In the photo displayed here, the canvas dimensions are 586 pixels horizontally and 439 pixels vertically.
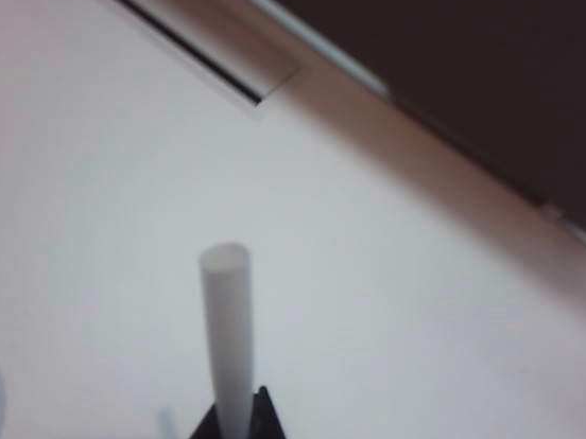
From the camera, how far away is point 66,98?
39.8 cm

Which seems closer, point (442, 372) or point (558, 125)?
point (442, 372)

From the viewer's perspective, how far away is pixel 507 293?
18.12 inches

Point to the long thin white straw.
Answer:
(229,337)

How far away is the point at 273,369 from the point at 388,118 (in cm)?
33.3

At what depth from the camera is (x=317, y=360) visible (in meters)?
0.35

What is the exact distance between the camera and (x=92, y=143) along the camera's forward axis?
38.3 centimetres

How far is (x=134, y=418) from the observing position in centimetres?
28.5

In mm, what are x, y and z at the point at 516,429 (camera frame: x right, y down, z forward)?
(174, 164, 378)

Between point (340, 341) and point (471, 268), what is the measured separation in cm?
17.2

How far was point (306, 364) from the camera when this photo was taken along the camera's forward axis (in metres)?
0.34

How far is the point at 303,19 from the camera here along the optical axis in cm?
54.7

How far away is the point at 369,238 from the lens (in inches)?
17.13

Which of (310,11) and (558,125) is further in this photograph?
(310,11)

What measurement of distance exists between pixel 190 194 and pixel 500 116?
32.7cm

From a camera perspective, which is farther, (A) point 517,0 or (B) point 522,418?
(A) point 517,0

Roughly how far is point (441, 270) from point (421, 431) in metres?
0.15

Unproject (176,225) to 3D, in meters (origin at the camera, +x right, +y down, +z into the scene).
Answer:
(-0.089, 0.004, 0.369)
